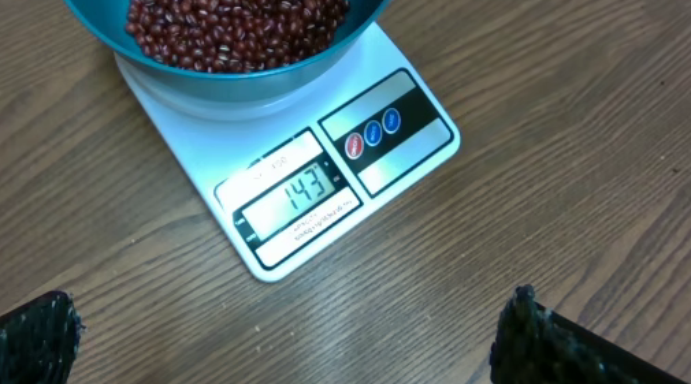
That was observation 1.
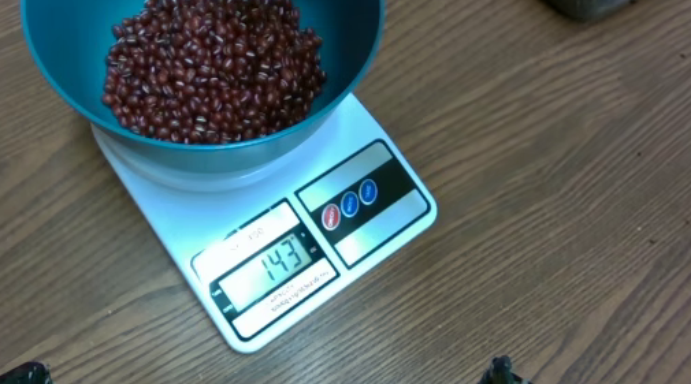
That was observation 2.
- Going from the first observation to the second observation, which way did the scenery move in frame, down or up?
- Down
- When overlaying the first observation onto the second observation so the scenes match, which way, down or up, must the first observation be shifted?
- Down
